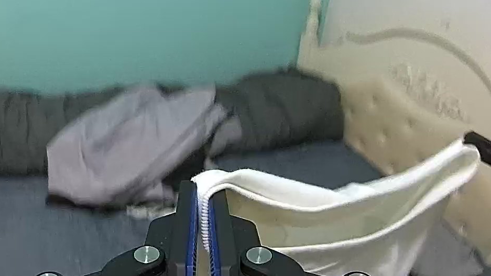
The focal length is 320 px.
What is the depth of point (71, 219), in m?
0.84
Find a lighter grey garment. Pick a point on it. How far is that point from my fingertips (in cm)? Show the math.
Where the fingertips would meet: pixel (200, 188), depth ~ 13.1 cm
Lighter grey garment: pixel (113, 157), depth ~ 91.5 cm
Forward = object depth - fingertip depth = 91.5 - 13.1 = 78.4 cm
Right of the fingertips ~ -25.6 cm
Down from the fingertips ~ 12.1 cm
Distance = sqrt(forward**2 + right**2 + down**2) = sqrt(78.4**2 + (-25.6)**2 + 12.1**2) = 83.4 cm
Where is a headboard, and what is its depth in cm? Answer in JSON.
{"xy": [415, 86], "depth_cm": 97.8}
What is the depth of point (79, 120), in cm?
102.0
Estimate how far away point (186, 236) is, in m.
0.09
